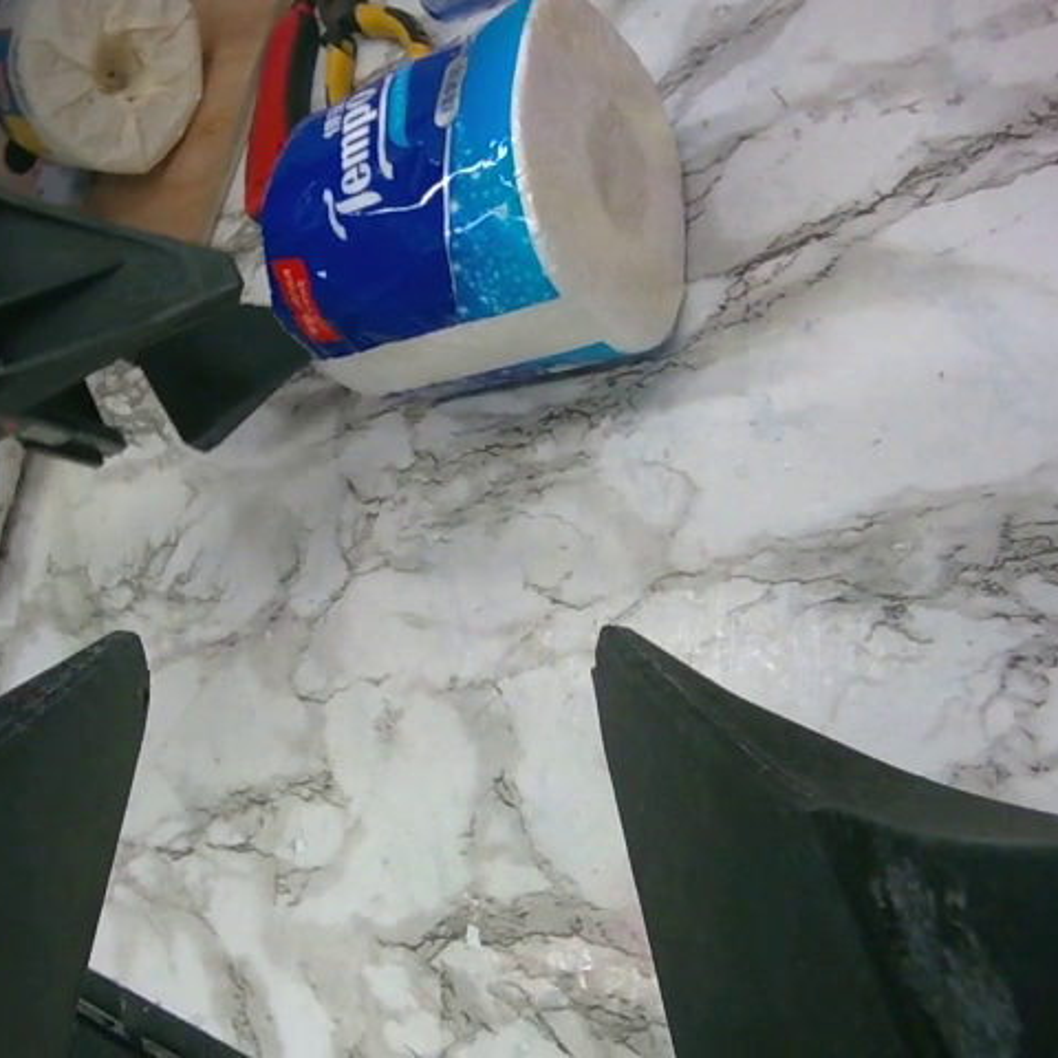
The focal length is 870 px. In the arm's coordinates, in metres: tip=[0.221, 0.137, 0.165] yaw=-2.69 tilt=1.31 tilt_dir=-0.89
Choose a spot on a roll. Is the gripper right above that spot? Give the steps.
Roll: pixel (472, 221)
Spot straight below the gripper: (725, 728)
Gap right in the picture ≈ -0.012 m
Gap up in the picture ≈ 0.131 m
Picture right, in the arm's axes = (cos(yaw), sin(yaw)) = (cos(-2.69), sin(-2.69)) = (-0.900, -0.436)
Picture up, in the arm's axes = (-sin(yaw), cos(yaw)) = (0.436, -0.900)
Move = gap right * picture right + gap up * picture up = -0.012 * (-0.900, -0.436) + 0.131 * (0.436, -0.900) = (0.068, -0.113) m
New position = tip + move = (0.221, 0.137) + (0.068, -0.113) = (0.289, 0.024) m
Distance to move = sqrt(0.068^2 + (-0.113)^2) = 0.132 m
Lined up (within 0.02 m)? 0.132 >= 0.02, so no
